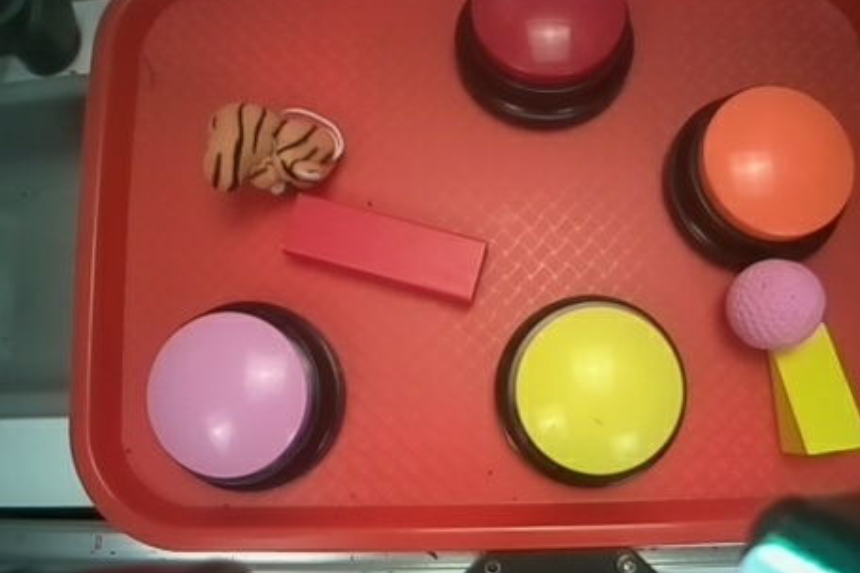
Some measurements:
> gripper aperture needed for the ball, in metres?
0.042
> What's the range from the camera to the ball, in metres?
0.264
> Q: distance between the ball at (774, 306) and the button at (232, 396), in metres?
0.231
